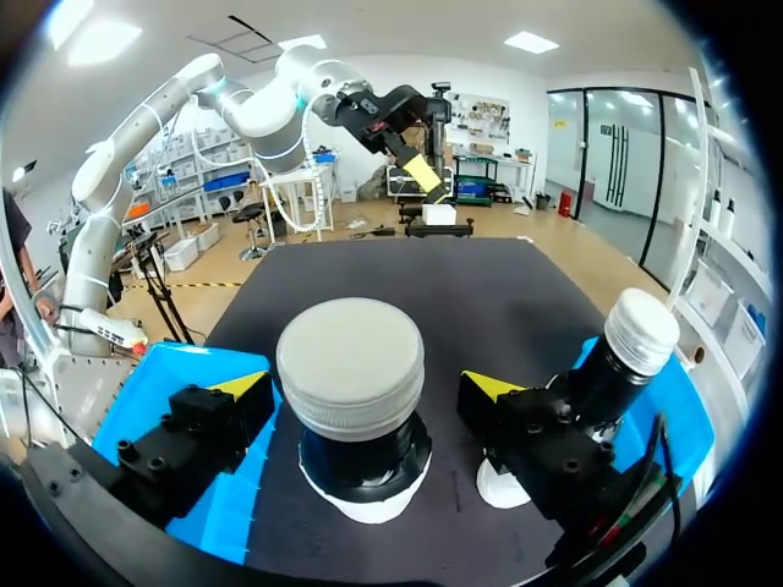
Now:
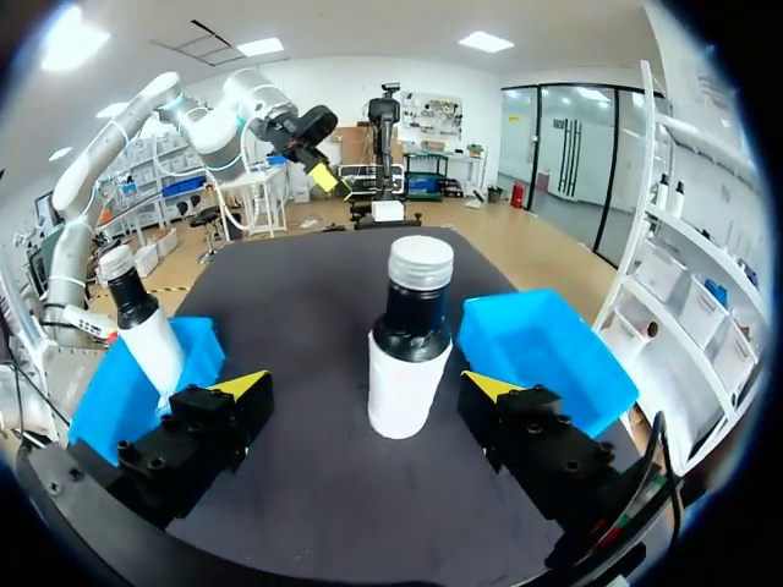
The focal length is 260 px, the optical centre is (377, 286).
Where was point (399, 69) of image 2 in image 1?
[446, 69]
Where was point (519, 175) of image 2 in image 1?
[566, 182]
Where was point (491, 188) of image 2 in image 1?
[539, 195]
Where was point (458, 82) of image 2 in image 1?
[504, 84]
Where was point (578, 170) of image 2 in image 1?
[626, 179]
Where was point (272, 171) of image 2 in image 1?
[319, 169]
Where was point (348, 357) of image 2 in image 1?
[445, 406]
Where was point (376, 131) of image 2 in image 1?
[427, 131]
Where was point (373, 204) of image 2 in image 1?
[424, 207]
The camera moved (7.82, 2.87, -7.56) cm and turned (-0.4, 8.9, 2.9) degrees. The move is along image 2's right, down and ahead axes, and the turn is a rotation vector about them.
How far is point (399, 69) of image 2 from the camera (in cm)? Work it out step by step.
Same point in image 1: (446, 69)
Lens distortion: too large to triangulate
Estimated depth: about 322.8 cm
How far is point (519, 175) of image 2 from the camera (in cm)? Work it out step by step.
Same point in image 1: (566, 182)
Lens distortion: too large to triangulate
Estimated depth: about 390.5 cm
